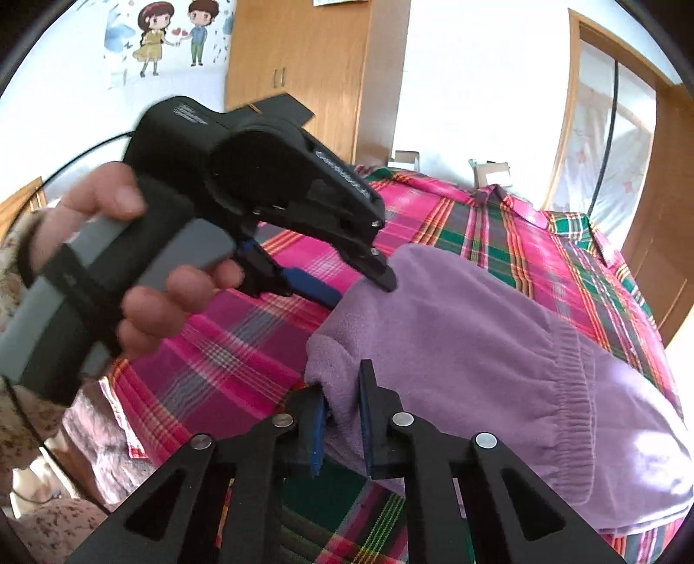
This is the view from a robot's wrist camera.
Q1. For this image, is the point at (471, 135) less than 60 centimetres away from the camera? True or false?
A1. false

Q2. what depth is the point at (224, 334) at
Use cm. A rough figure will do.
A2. about 19 centimetres

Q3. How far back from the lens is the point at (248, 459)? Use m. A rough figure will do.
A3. about 0.06 metres

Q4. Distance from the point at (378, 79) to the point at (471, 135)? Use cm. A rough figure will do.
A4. about 62 centimetres

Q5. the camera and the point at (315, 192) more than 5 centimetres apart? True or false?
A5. true

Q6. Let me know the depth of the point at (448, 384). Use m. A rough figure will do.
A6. about 0.15 metres

